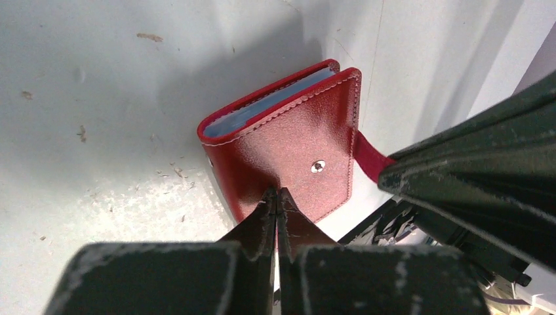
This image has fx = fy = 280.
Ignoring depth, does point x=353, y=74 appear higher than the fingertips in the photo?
yes
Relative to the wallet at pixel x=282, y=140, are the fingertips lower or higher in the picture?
lower
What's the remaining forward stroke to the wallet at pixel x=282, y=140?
0.5 cm
